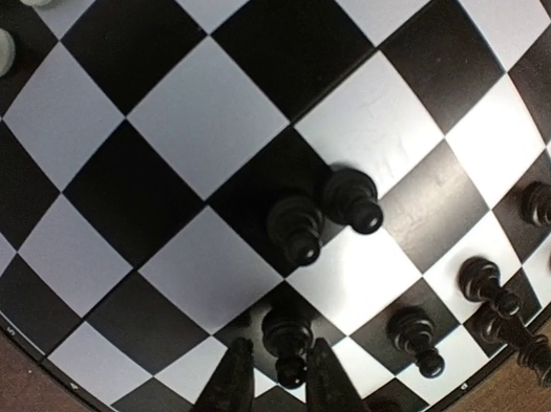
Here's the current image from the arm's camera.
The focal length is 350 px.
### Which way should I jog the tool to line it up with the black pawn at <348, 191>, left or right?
right

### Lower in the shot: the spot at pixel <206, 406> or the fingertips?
the spot at pixel <206, 406>

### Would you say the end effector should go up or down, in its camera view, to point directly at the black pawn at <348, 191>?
up

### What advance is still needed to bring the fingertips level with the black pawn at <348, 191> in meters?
0.016

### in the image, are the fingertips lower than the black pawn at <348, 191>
yes

